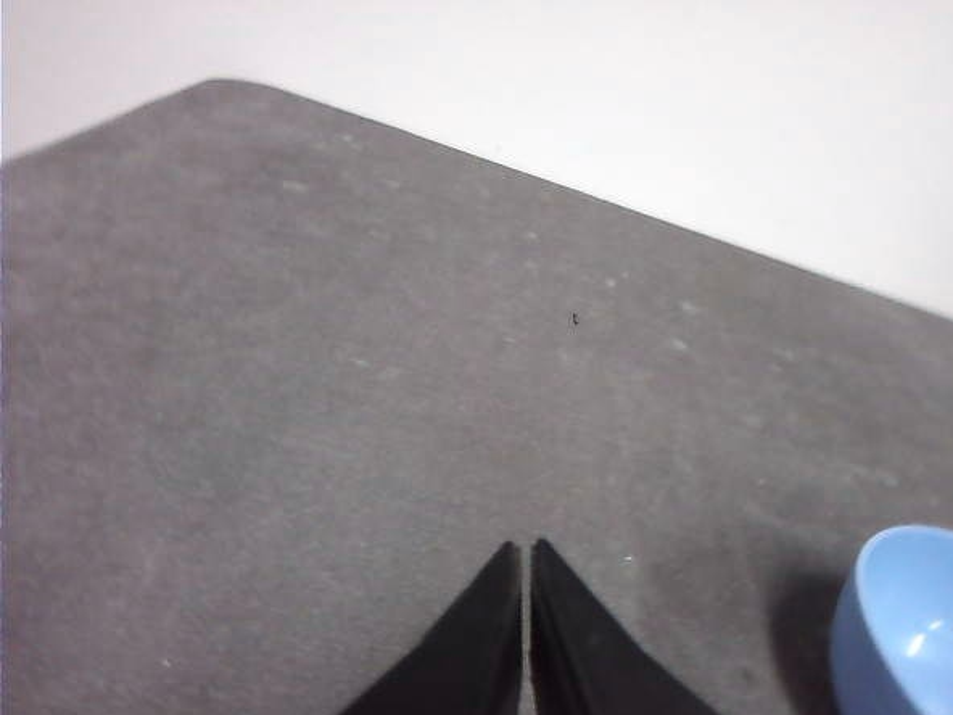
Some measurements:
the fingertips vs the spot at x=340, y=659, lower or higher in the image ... higher
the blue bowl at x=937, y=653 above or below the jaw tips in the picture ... below
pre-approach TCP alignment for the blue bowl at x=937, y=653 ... right: 16.8 cm, down: 13.7 cm
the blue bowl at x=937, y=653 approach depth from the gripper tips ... 14.0 cm
